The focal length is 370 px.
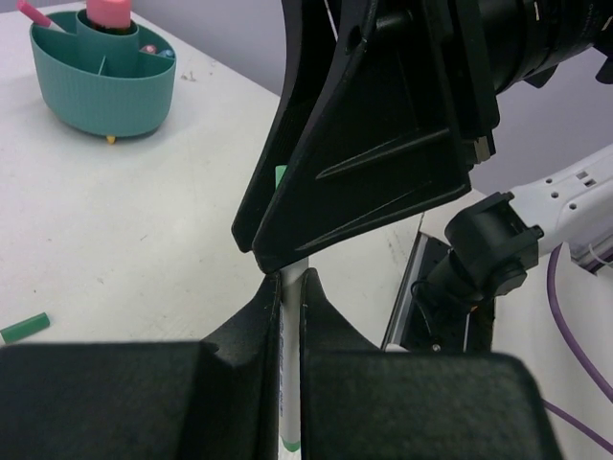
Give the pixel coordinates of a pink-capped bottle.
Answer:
(107, 11)

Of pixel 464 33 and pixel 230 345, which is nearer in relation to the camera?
pixel 230 345

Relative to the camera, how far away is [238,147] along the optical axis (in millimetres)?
538

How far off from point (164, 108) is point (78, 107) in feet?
0.314

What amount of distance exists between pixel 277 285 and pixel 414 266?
1.285 feet

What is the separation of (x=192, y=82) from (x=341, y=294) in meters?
0.430

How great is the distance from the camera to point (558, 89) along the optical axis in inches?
21.49

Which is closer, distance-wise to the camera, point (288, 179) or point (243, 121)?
point (288, 179)

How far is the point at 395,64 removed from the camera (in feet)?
0.415

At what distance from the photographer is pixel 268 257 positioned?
0.432 feet

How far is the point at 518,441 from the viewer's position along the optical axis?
3.0 cm

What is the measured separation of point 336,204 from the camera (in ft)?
0.436

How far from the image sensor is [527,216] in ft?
1.169

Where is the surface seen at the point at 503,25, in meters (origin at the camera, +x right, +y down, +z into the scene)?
(0.072, -0.078, 0.139)

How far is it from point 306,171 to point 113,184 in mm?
367

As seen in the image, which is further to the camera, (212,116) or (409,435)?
(212,116)

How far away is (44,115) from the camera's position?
0.449m

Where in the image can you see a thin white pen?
(291, 326)

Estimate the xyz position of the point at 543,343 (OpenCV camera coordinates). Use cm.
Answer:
(30.1, 14.4, 48.0)
